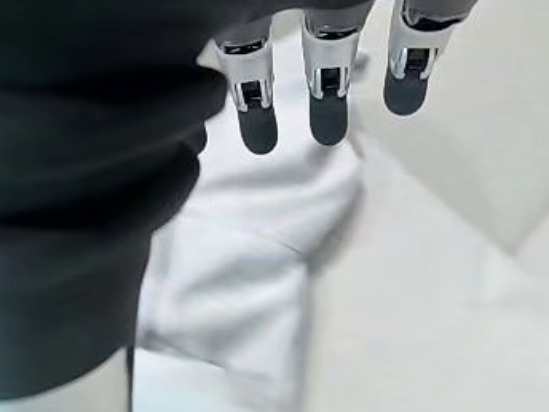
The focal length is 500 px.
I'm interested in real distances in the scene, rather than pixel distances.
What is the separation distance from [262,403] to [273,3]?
258 millimetres

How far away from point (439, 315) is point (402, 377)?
5.2 centimetres

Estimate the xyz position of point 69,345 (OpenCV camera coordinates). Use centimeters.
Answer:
(-2.5, 1.7, 6.4)

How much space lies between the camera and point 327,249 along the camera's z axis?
1.152 ft

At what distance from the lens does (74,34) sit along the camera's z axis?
48 millimetres

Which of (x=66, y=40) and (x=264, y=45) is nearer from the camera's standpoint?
(x=66, y=40)

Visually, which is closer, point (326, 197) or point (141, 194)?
point (141, 194)

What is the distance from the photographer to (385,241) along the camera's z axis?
370 millimetres

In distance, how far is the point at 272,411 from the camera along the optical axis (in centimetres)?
30.0

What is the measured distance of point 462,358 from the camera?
0.384 metres

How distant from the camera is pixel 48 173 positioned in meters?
0.053

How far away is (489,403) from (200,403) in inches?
9.13

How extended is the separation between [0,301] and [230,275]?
25.9cm

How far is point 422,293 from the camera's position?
374 mm

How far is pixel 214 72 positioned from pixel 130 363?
1.82 inches

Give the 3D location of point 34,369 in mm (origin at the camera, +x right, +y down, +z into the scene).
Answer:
(-29, 20, 63)

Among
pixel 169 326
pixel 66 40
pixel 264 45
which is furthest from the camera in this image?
pixel 169 326

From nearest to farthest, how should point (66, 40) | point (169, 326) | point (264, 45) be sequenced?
point (66, 40)
point (264, 45)
point (169, 326)

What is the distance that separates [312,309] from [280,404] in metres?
0.064

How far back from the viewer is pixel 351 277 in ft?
1.173

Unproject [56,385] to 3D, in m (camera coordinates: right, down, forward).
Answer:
(-0.028, 0.023, 0.066)

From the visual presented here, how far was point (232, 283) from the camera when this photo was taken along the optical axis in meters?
0.313
